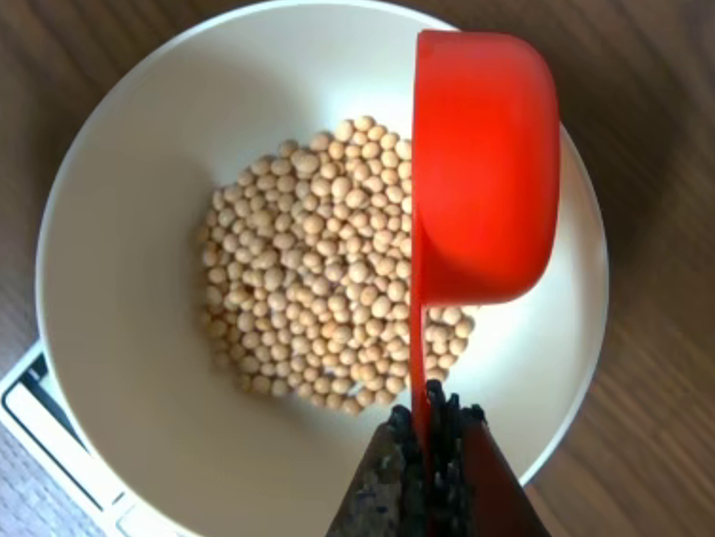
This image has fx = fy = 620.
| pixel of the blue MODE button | can't see any blue MODE button |
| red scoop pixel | (x=480, y=164) |
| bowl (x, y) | (x=114, y=192) |
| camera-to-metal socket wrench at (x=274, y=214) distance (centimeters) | can't see any metal socket wrench |
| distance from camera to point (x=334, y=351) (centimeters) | 23.9 |
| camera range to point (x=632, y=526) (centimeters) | 27.2 |
